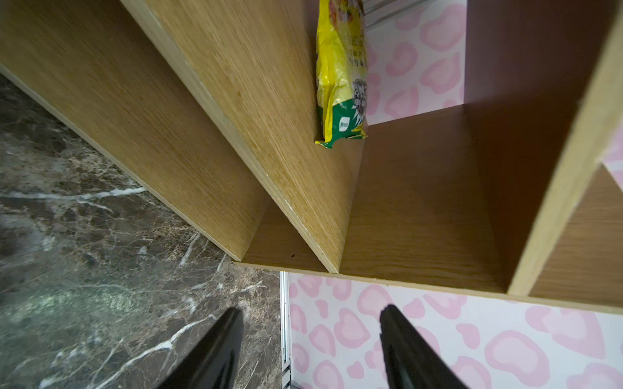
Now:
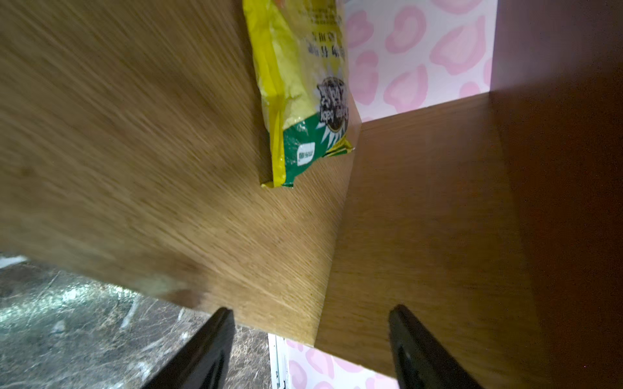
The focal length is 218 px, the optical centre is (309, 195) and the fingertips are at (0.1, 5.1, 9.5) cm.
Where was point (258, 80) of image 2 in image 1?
[318, 75]
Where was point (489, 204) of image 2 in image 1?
[462, 174]
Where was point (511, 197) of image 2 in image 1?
[477, 169]
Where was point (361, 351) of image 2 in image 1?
[375, 270]
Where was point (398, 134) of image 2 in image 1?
[397, 132]
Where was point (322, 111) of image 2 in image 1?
[355, 98]
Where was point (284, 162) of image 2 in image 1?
[331, 127]
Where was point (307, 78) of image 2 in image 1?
[349, 75]
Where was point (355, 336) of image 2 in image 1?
[371, 262]
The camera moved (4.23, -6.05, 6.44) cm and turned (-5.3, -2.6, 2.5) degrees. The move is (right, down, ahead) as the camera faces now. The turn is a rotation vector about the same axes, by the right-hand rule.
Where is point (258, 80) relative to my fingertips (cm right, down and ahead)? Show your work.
Same point in image 1: (318, 75)
Lens distortion: small
With the camera's turn undone = (318, 75) rotated by (5.3, 2.6, -2.5) degrees = (323, 46)
Parallax in x = 323 − 258 = 65 px
Pixels from centre = 323 − 309 = 14 px
Depth = (focal length × move right − pixels from centre × move ahead) / parallax = (218 × 4.23 − 14 × 6.44) / 65 = (922.14 − 90.16) / 65 = 831.98 / 65 = 12.8 cm
Right of the camera ≈ -3.0 cm
Down from the camera ≈ -6.3 cm
Offset = (right, down, depth) − fingertips = (-3.0, -6.3, 12.8) − (0.1, 5.1, 9.5) = (-3.1, -11.4, 3.3) cm
Between the fingers? no
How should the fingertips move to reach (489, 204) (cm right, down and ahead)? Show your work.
Same point in image 1: (462, 174)
Lens distortion: small
With the camera's turn undone = (462, 174) rotated by (5.3, 2.6, -2.5) degrees = (478, 145)
Parallax in y = 145 − 204 = -59 px
Pixels from centre = 145 − 195 = -50 px
Depth = (focal length × move down − pixels from centre × move ahead) / parallax = (218 × (-6.05) − (-50) × 6.44) / (-59) = (-1318.9 − (-322)) / (-59) = -996.9 / (-59) = 16.9 cm
Right of the camera = (x − centre x) × depth / focal length = (489 − 309) × 16.9 / 218 = 14.0 cm
Down from the camera = (y − centre y) × depth / focal length = (204 − 195) × 16.9 / 218 = 0.7 cm
Offset = (right, down, depth) − fingertips = (14.0, 0.7, 16.9) − (0.1, 5.1, 9.5) = (13.9, -4.4, 7.4) cm
Between the fingers? no
